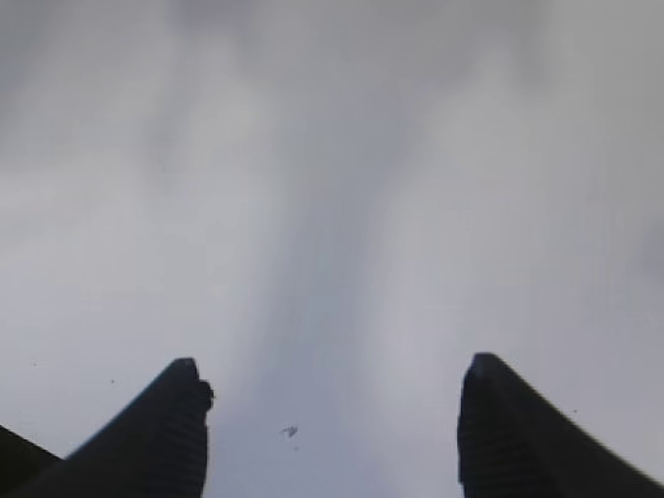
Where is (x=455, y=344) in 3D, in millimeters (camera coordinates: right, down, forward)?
(61, 47, 316)

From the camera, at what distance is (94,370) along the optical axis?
32.7cm

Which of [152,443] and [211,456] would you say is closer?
[152,443]

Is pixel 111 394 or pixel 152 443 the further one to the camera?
pixel 111 394

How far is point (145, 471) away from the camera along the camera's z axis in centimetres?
8.6

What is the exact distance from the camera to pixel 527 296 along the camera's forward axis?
0.311 m

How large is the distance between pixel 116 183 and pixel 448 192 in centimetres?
16.1

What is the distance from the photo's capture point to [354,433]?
1.065 feet

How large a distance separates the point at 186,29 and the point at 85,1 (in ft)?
0.162

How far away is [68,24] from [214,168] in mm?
95

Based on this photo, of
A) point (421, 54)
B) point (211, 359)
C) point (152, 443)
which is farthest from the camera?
point (211, 359)

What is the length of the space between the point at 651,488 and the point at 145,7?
29.3 centimetres

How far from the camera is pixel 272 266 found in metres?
0.315

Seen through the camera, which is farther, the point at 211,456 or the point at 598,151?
the point at 211,456

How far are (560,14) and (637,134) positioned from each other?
66 mm

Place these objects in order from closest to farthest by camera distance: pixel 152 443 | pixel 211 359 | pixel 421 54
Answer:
pixel 152 443, pixel 421 54, pixel 211 359

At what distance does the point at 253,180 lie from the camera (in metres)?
0.309

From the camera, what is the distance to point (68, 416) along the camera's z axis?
33.1cm

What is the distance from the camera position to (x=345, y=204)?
0.309 metres

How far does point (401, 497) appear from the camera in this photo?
32.8 cm

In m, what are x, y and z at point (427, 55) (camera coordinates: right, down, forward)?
(0.045, -0.090, 0.298)

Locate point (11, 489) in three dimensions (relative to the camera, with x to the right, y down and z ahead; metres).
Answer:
(-0.171, 0.128, 0.345)

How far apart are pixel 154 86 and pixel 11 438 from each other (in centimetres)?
19.8
